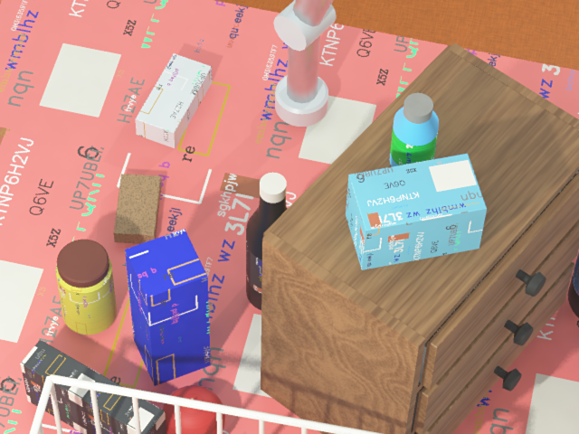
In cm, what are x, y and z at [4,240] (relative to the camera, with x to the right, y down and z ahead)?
(-35.3, 3.0, 231.6)

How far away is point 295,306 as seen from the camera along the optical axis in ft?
6.538

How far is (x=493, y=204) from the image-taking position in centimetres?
196.5

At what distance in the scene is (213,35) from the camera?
250.3cm

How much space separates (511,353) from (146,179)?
20.12 inches

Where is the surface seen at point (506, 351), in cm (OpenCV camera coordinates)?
(25.0, 15.5, 215.4)

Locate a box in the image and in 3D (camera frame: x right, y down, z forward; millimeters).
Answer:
(137,209), at (-188, -10, 2319)

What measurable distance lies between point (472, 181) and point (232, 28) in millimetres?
709

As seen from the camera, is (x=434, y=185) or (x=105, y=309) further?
(x=105, y=309)

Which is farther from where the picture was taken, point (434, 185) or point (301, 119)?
point (301, 119)

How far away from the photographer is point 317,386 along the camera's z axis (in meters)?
2.094

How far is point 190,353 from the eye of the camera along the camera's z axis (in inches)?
85.82

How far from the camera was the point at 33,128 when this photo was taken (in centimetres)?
241.2

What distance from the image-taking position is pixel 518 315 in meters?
2.103

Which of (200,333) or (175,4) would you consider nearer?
(200,333)

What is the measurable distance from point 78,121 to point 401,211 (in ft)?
2.242

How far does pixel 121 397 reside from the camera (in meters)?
2.095

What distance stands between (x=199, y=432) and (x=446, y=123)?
17.65 inches
